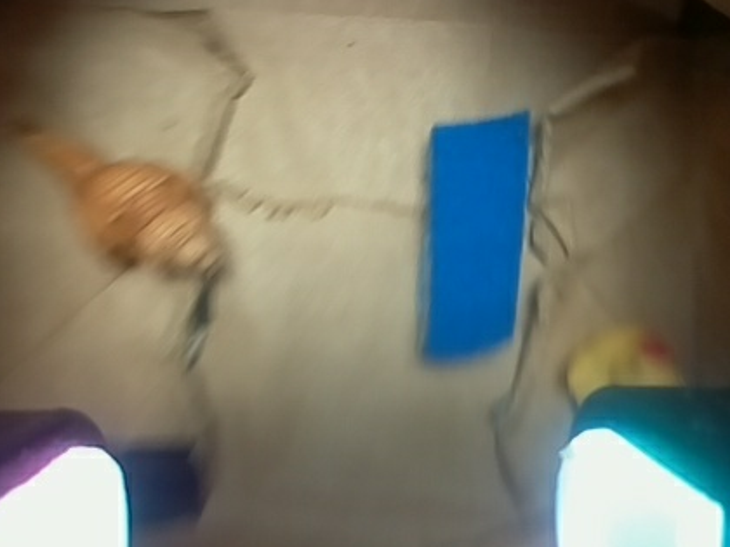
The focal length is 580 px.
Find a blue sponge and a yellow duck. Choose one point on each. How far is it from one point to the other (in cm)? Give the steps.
Blue sponge: at (478, 238), depth ≈ 16.9 cm
Yellow duck: at (623, 363), depth ≈ 16.2 cm
Gap in the image plane ≈ 5.4 cm
Depth gap = 16.9 − 16.2 = 0.7 cm
Distance = √(gap in the image plane² + depth gap²) = √(5.4² + 0.7²) = 5.4 cm
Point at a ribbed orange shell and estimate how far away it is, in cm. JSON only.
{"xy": [146, 216], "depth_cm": 16.1}
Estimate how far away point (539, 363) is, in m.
0.17
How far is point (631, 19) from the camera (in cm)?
18.1
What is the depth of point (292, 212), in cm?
17.9
